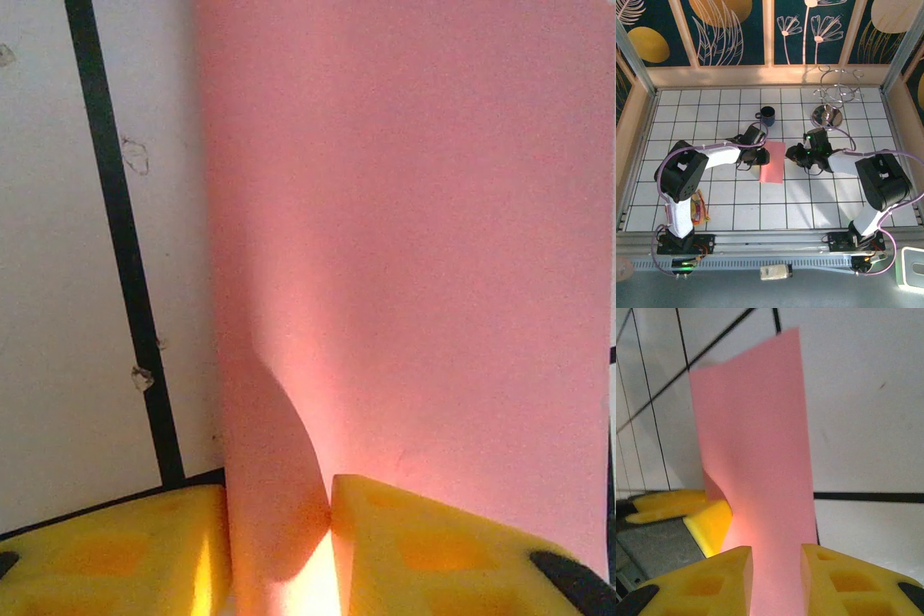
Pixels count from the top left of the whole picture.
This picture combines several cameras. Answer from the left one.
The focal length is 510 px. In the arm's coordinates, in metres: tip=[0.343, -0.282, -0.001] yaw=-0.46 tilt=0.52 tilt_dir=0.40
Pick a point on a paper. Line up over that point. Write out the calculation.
Paper: pixel (406, 257)
Spot straight below the gripper: (270, 497)
Offset right in the picture ≈ 0.024 m
Offset up in the picture ≈ 0.044 m
Picture right, in the arm's axes = (cos(yaw), sin(yaw)) = (cos(-0.46), sin(-0.46)) = (0.896, -0.444)
Picture up, in the arm's axes = (-sin(yaw), cos(yaw)) = (0.444, 0.896)
Move = offset right * picture right + offset up * picture up = 0.024 * (0.896, -0.444) + 0.044 * (0.444, 0.896) = (0.041, 0.029) m
Target = tip + move = (0.343, -0.282) + (0.041, 0.029) = (0.384, -0.253) m
Distance to move = sqrt(0.041^2 + 0.029^2) = 0.050 m
Lined up already (within 0.02 m)? 0.050 >= 0.02, so no
